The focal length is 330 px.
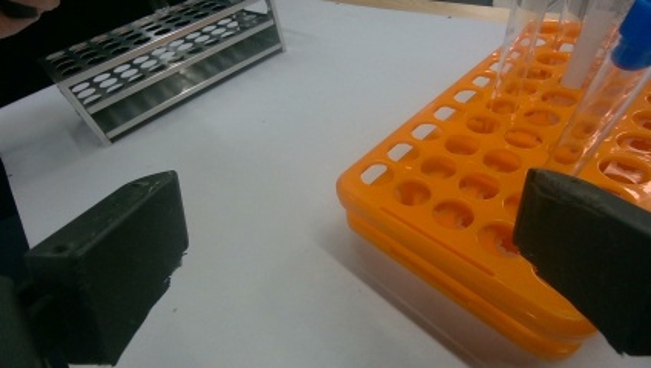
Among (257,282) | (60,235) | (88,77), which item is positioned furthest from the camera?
(88,77)

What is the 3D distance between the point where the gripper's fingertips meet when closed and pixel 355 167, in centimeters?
7.3

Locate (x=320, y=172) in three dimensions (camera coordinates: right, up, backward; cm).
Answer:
(-0.4, 0.9, -25.9)

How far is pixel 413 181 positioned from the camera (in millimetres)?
169

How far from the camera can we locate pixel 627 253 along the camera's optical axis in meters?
0.058

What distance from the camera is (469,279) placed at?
5.24 inches

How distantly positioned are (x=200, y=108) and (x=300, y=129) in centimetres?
13.5

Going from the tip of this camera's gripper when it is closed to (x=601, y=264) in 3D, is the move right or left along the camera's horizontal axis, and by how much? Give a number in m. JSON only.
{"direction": "right", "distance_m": 0.044}

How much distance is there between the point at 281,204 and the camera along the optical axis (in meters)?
0.242

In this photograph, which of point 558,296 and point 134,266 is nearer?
point 134,266

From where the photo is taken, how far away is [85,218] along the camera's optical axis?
6.5 cm

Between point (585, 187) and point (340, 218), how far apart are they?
0.162 meters

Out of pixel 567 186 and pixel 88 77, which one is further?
pixel 88 77

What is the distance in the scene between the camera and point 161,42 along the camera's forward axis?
13.08 inches

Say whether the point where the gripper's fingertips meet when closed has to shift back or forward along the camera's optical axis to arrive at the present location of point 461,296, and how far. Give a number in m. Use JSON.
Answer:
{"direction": "forward", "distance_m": 0.039}

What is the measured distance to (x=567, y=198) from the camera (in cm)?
6.8

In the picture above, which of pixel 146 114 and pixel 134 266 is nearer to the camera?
pixel 134 266

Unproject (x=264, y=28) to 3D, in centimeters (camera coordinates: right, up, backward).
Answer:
(-7.4, 19.3, -41.1)

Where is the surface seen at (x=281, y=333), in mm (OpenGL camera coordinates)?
(-23, -79, -175)

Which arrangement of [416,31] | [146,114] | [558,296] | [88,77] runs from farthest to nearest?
1. [416,31]
2. [146,114]
3. [88,77]
4. [558,296]

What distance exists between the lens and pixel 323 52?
0.412 metres

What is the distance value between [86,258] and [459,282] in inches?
5.16

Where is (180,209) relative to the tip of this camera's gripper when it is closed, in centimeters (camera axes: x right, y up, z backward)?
(-4.6, 0.0, 2.8)

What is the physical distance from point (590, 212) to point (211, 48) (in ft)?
1.273

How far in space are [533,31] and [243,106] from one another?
26.5 cm

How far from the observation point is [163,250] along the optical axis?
77mm

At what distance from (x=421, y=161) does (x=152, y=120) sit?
12.24 inches
